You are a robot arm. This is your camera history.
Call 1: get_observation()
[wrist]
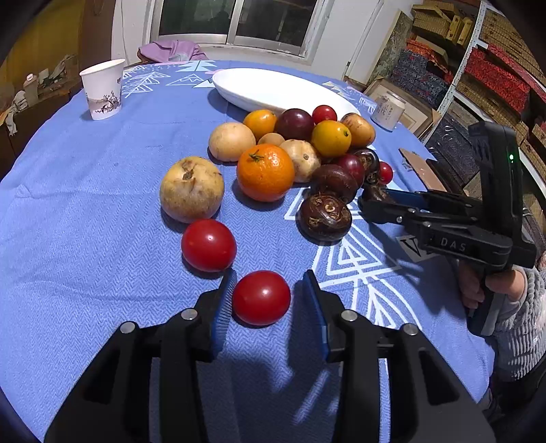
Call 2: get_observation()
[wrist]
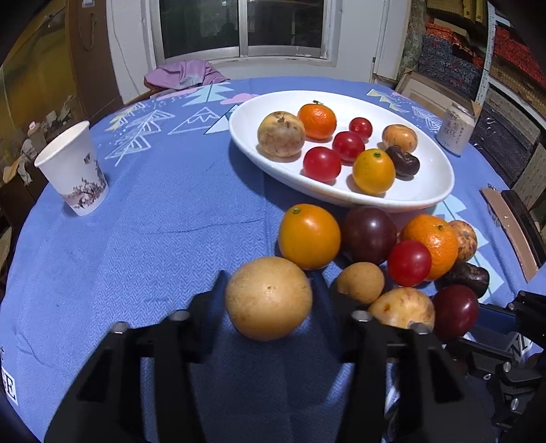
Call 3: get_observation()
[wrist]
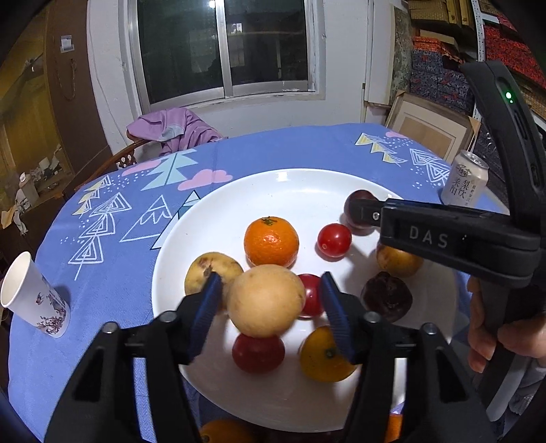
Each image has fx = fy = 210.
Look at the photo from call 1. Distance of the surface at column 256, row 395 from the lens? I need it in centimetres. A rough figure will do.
8
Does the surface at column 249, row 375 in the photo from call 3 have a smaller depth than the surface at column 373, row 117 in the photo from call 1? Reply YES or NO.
YES
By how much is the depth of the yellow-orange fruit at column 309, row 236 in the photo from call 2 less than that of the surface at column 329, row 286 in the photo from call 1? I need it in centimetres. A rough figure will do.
3
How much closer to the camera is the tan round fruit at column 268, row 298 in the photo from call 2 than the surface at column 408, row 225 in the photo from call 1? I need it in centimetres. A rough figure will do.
5
